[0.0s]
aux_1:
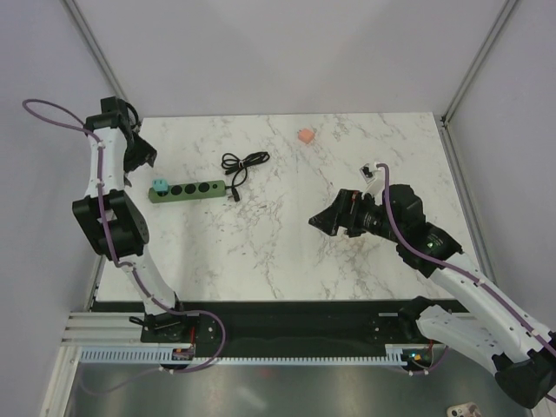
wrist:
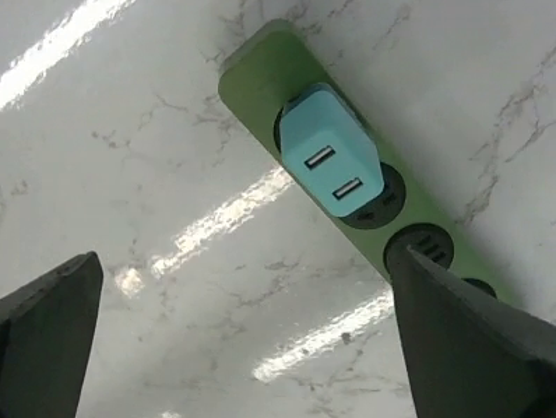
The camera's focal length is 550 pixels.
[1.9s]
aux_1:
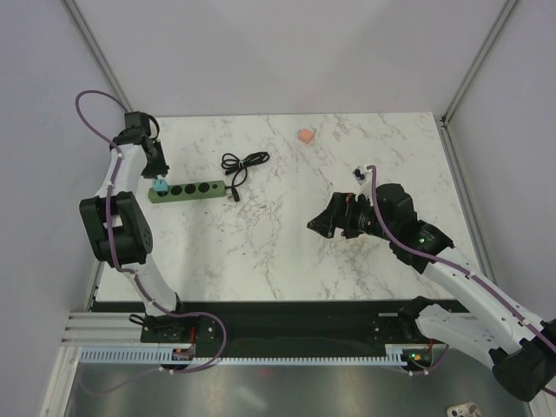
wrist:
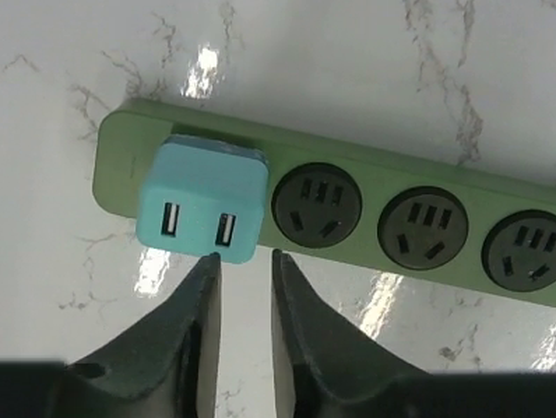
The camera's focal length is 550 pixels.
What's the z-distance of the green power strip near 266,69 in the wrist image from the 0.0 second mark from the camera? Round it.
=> 10 inches
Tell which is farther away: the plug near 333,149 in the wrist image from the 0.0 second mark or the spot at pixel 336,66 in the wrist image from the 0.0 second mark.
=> the spot at pixel 336,66 in the wrist image from the 0.0 second mark
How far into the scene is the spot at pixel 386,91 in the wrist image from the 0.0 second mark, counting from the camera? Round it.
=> 11 inches
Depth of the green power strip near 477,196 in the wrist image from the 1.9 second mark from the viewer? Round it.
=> 9 inches
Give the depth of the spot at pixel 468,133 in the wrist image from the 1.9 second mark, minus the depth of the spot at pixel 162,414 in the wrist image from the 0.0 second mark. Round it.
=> -5 inches
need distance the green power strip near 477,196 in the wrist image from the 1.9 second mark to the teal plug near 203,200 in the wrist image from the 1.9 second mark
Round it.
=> 5 inches
